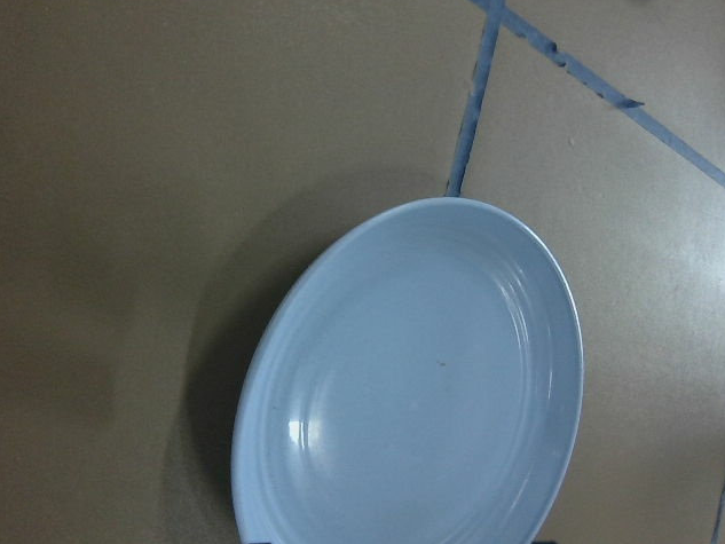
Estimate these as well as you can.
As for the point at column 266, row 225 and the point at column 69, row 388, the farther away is the point at column 266, row 225.
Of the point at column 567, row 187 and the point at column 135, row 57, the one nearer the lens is the point at column 135, row 57.
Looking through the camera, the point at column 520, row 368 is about 0.296 m away.
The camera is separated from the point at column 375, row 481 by 0.247 m.
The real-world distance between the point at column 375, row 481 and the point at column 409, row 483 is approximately 0.022 m.
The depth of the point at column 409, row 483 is 0.259 m.
